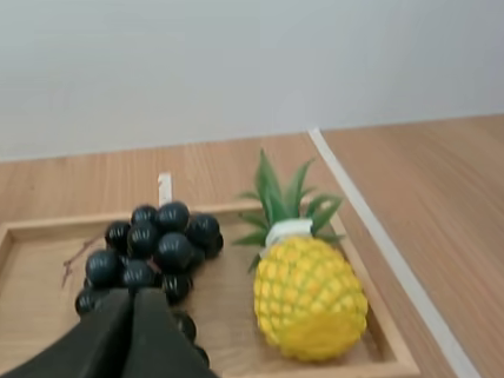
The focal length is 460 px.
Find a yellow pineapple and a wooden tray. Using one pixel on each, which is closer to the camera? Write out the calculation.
Yellow pineapple: pixel (311, 304), depth ~ 22.5 cm
Wooden tray: pixel (18, 309), depth ~ 30.6 cm
Compare the depths: 22.5 < 30.6
Closer to the camera: yellow pineapple
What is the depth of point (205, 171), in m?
0.448
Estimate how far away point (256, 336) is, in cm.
27.2
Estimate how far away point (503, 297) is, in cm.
28.9
